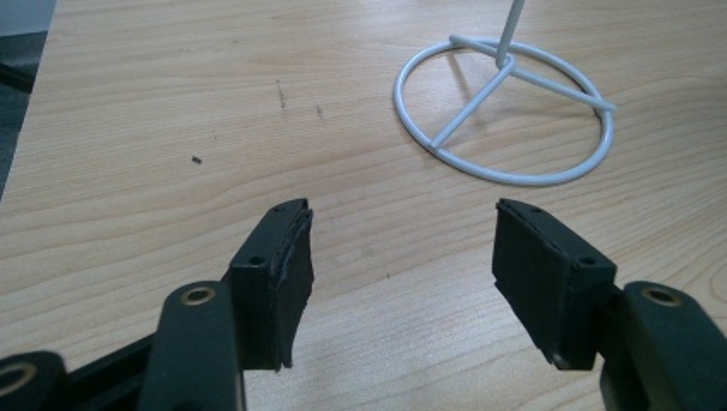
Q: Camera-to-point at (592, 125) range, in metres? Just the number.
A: 0.231
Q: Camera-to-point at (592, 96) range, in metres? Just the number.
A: 0.229
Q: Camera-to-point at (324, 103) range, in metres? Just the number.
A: 0.236
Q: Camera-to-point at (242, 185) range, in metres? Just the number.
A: 0.197
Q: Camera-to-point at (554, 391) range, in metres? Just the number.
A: 0.143
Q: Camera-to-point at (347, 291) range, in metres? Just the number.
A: 0.164
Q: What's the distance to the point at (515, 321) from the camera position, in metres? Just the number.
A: 0.159
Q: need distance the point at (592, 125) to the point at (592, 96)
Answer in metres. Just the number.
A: 0.018
